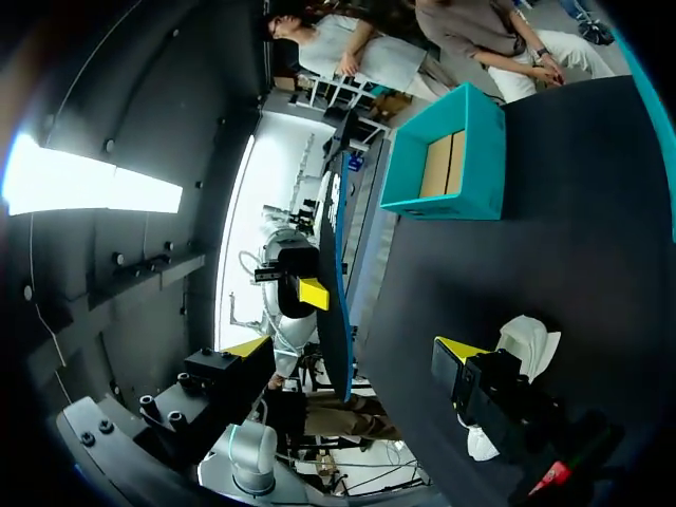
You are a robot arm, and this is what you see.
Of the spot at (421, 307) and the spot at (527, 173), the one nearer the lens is the spot at (527, 173).
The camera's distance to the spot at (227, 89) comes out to 3.0 m.
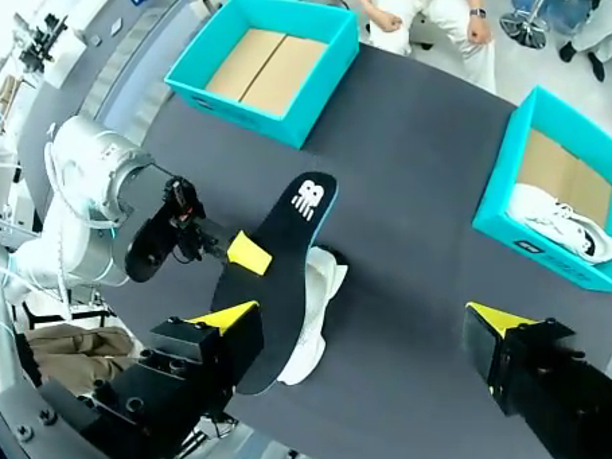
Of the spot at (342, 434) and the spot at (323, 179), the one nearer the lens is the spot at (323, 179).
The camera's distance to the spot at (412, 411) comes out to 0.5 m.
